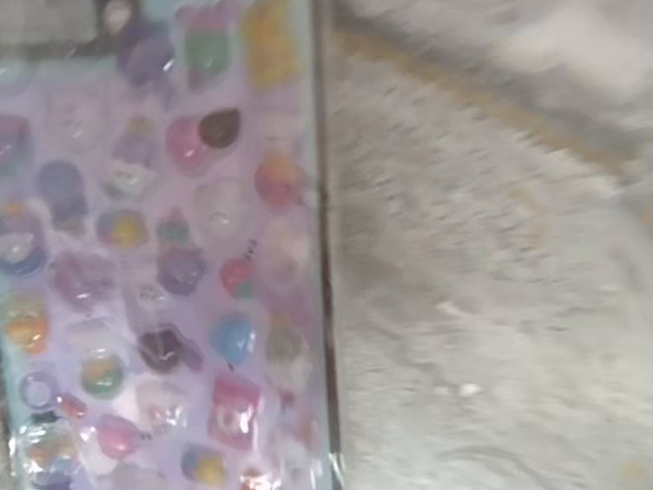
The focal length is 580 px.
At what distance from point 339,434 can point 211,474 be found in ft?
0.12

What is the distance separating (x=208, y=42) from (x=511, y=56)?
0.07 meters

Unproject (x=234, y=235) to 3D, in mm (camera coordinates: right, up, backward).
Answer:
(-22, 2, -144)

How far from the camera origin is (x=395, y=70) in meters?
0.14

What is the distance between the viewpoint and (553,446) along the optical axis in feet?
0.50

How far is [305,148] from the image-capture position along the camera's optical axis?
142mm

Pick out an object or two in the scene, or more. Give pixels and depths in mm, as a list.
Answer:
- lilac sheet [155,300]: 147 mm

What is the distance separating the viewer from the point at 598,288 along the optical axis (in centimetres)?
14.7

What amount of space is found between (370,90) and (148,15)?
0.05 meters

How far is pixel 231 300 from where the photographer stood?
0.479 feet

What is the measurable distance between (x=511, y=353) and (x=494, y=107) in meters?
0.06

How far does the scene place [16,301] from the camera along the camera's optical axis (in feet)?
0.49

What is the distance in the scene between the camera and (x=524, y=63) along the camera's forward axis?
141 mm

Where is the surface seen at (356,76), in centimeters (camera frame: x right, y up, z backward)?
(0.8, 3.7, -14.2)

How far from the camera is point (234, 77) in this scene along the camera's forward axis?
0.14 m
